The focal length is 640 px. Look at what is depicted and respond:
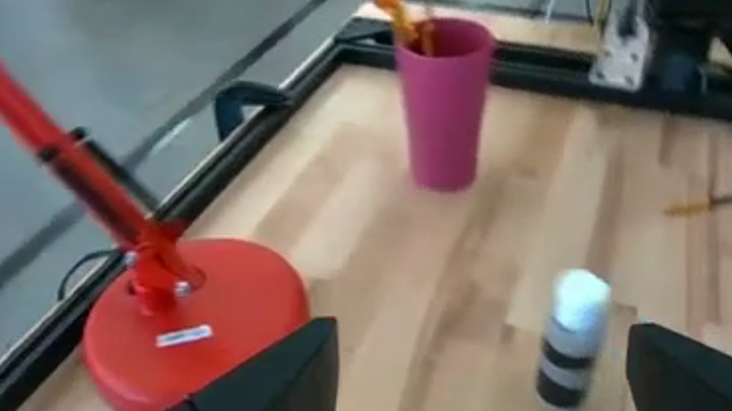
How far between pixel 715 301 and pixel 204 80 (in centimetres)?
231.8

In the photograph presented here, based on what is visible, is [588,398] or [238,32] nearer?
[588,398]

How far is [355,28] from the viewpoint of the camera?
776 mm

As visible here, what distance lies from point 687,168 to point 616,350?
0.758 feet

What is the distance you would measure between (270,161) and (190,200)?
0.299 ft

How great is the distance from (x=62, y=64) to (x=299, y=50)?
0.94 m

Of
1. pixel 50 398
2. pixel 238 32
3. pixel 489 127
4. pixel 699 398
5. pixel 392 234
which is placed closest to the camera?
pixel 699 398

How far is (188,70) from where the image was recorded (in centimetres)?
259.8

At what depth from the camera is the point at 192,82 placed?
2.51 m

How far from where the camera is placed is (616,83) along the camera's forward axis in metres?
0.64

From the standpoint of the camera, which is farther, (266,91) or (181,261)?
(266,91)

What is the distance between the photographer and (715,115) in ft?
2.01

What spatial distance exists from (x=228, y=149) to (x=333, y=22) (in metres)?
2.33

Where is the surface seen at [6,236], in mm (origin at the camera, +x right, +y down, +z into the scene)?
(-1001, 89, 1889)

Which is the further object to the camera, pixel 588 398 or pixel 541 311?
pixel 541 311

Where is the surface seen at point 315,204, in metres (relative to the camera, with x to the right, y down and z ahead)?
(-0.042, 0.000, 0.557)

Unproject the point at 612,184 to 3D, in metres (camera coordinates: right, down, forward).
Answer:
(0.217, -0.018, 0.547)

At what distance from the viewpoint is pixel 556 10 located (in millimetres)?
2783

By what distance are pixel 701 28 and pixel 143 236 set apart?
52.7 centimetres

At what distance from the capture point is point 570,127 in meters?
0.62

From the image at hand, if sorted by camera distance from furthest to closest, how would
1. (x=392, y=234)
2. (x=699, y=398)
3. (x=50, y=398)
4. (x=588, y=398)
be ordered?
1. (x=392, y=234)
2. (x=50, y=398)
3. (x=588, y=398)
4. (x=699, y=398)

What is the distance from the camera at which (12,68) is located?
2.69 metres

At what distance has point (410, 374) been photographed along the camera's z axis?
16.25 inches
